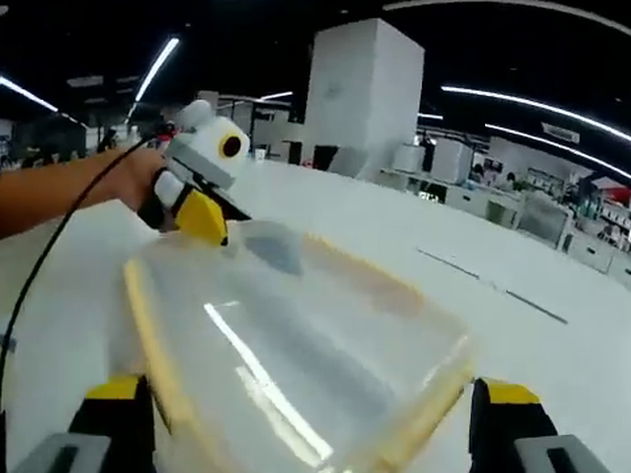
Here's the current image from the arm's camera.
<question>Which is more close to camera, the point at (342,41) or the point at (306,326)?</question>
<answer>the point at (306,326)</answer>
<question>How far is the point at (402,95) from the point at (258,337)? No need to be exact. Write numbers in words.</question>
<answer>three hundred fifty-two centimetres</answer>
<question>I'm trying to tell which is farther from the camera, the point at (337,400) or the point at (438,171).</question>
<answer>the point at (438,171)</answer>
<question>camera distance: the point at (387,95) less than the point at (258,337)?</question>
<answer>no</answer>
<question>Taking depth into account, what's the distance between the point at (387,95) and the point at (342,41)? No need to be exact. Write numbers in words.</question>
<answer>ninety-four centimetres</answer>
<question>Estimate how far from the lens the point at (402,95) is. No need to be exact. Write numbers in words.</question>
<answer>two hundred ninety-nine centimetres</answer>
